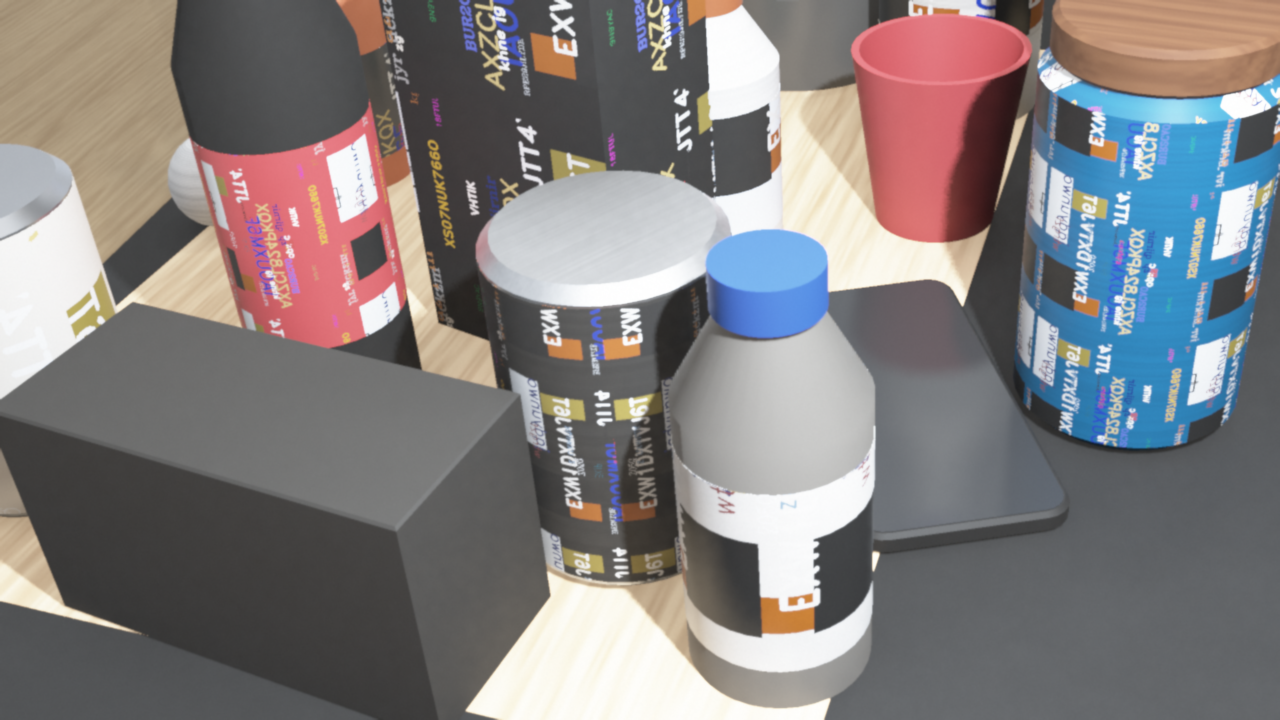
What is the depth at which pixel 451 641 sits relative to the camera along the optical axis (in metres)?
0.407

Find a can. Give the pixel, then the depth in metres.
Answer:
(600, 356), 0.407 metres

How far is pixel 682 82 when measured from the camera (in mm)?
517

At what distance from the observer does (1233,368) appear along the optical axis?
48.3 cm

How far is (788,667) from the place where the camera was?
40.6 centimetres

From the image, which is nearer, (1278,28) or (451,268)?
(1278,28)

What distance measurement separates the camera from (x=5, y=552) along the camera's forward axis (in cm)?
49.8

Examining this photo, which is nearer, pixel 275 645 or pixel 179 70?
pixel 275 645

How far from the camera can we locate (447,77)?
0.516 metres

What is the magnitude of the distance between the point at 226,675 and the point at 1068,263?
287 mm

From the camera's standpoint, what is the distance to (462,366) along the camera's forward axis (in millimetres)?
568

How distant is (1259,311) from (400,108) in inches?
12.94

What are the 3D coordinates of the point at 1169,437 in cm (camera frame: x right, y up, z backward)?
(17.3, -2.5, -48.6)

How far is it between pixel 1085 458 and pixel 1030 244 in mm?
75

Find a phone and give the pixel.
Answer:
[943, 424]

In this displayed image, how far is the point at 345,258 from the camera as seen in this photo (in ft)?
1.635

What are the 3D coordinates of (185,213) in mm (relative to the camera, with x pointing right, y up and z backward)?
(-203, 65, -662)

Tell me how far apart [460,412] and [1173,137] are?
0.217 m
